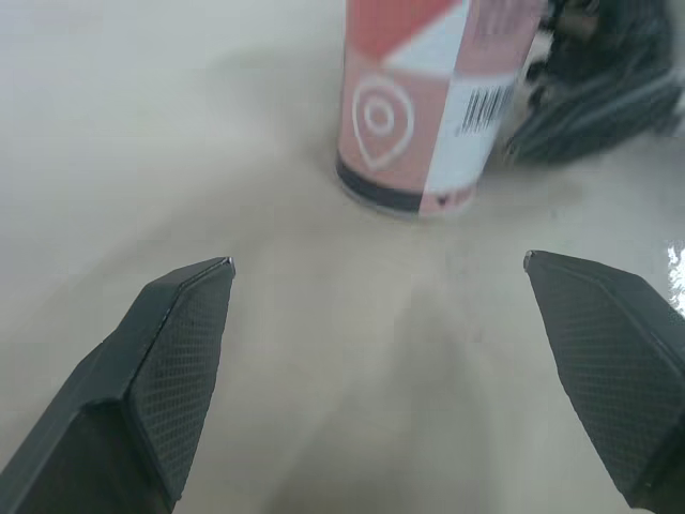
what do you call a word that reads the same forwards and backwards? it's called a palindrome.
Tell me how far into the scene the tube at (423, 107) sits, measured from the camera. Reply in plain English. Measured from the camera, the tube at (423, 107) is 0.140 m away.
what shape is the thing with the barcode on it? it's a cylinder.
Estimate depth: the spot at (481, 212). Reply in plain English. The range from the camera to the spot at (481, 212) is 0.183 m.
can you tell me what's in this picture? a pink, red and white cylindrical container stands on a pale, glossy surface next to a blurry black object, with two dark gripper fingers in the foreground.
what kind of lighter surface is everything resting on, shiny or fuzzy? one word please shiny
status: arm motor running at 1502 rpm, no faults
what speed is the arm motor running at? the arm motor is running at 1502 rpm.
